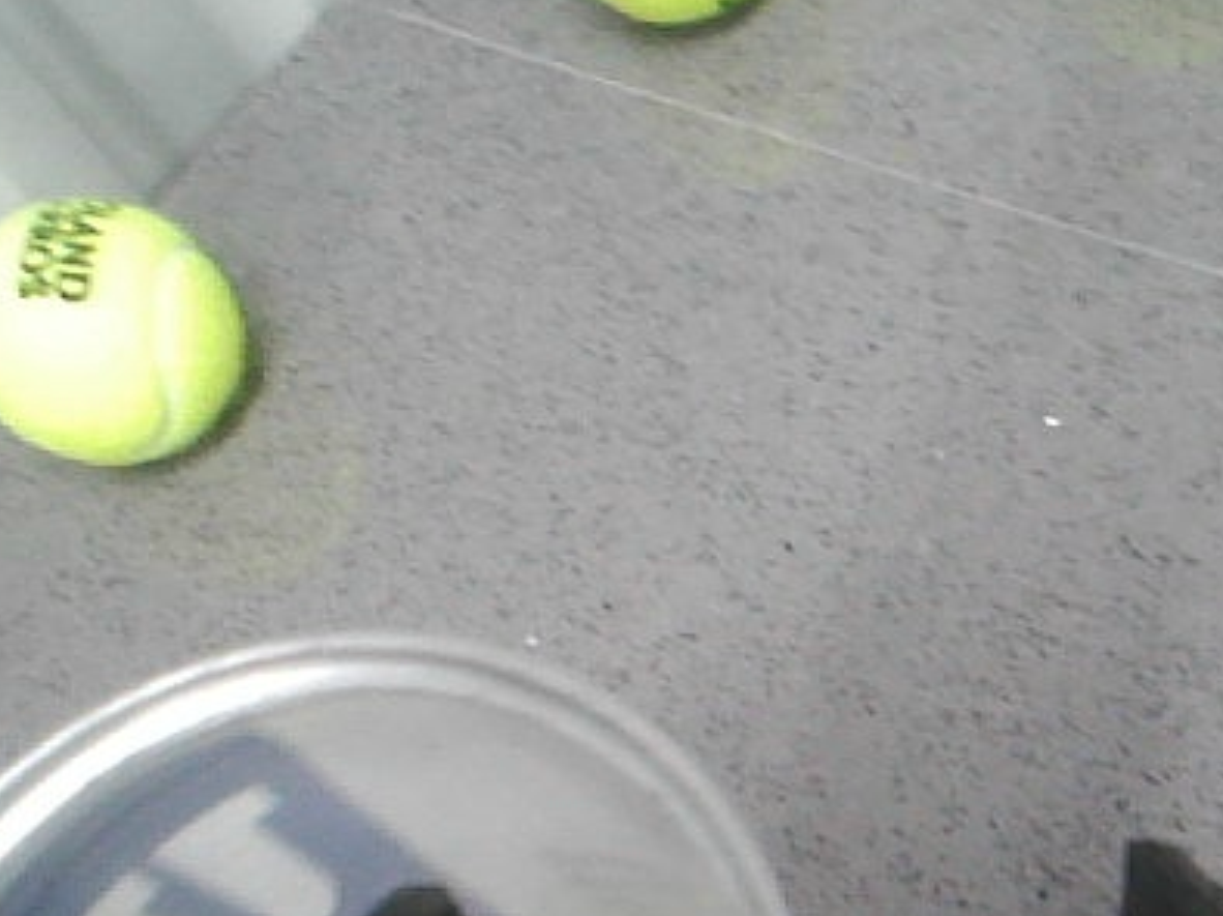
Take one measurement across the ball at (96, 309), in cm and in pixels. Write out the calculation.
True size: about 6.6 cm
Endpoints: (96, 200), (96, 464)
Apparent size = 464 - 200 = 264 px
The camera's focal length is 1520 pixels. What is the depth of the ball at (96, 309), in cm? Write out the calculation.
Depth = focal length * true size / apparent size = 1520 * 6.6 / 264 = 38.0 cm
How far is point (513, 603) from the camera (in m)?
0.373
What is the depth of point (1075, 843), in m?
0.313
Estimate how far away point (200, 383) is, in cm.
39.4
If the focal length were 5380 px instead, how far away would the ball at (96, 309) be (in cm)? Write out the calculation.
Depth = focal length * true size / apparent size = 5380 * 6.6 / 264 = 134.5 cm
